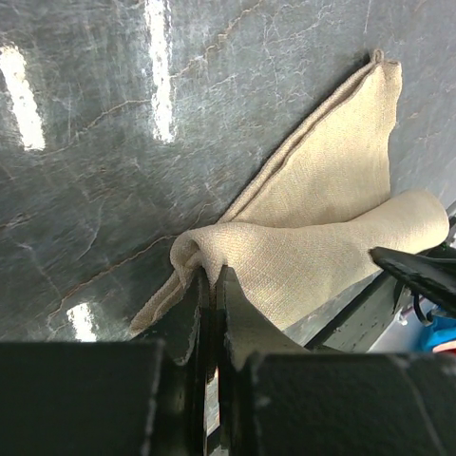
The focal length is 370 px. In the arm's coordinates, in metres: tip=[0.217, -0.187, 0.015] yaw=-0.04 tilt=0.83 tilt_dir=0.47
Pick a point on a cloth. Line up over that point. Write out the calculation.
Cloth: at (298, 233)
Going straight down, the gripper lands at: (192, 262)
Offset right in the image ~ 0.053 m
Offset up in the image ~ -0.001 m
Image right, in the arm's axes = (cos(yaw), sin(yaw)) = (cos(-0.04), sin(-0.04)) = (0.999, -0.040)
Image up, in the arm's axes = (-sin(yaw), cos(yaw)) = (0.040, 0.999)
Move = offset right * image right + offset up * image up = 0.053 * (0.999, -0.040) + (-0.001) * (0.040, 0.999) = (0.053, -0.003) m
New position = tip + move = (0.217, -0.187) + (0.053, -0.003) = (0.270, -0.190) m
Length of the move = sqrt(0.053**2 + (-0.003)**2) = 0.053 m
Lined up before moving (within 0.02 m)? 0.053 >= 0.02, so no
